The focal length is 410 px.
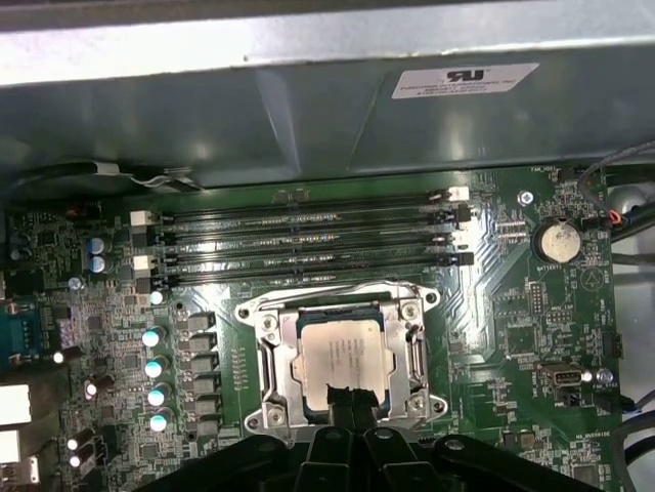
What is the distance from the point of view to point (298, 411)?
0.20 metres

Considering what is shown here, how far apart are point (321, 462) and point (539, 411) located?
0.16m

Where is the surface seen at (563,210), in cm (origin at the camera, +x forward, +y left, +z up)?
(20.8, -12.3, 2.1)

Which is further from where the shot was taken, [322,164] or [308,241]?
[308,241]

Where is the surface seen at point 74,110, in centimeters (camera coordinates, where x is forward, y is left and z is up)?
(10.2, 6.4, 3.6)

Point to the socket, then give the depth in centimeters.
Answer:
(268, 354), 20.1 centimeters

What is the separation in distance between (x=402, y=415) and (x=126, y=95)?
0.18 m

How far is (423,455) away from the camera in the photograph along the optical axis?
0.345ft

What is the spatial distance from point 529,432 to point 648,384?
0.08 m

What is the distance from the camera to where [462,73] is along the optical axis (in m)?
0.09

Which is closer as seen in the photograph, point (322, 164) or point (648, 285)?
point (322, 164)

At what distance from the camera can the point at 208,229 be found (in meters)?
0.20

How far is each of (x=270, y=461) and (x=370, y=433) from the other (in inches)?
1.24

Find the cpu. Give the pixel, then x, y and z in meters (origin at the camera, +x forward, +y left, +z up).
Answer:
(340, 354), at (0.199, -0.007, -0.050)

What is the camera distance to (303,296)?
20.3 cm

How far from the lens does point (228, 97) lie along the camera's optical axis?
0.10m

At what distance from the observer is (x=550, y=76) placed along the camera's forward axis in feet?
0.31

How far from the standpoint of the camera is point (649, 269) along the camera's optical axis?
22.6 centimetres

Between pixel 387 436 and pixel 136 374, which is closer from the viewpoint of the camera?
pixel 387 436

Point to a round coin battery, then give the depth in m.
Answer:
[558,243], 0.202 m
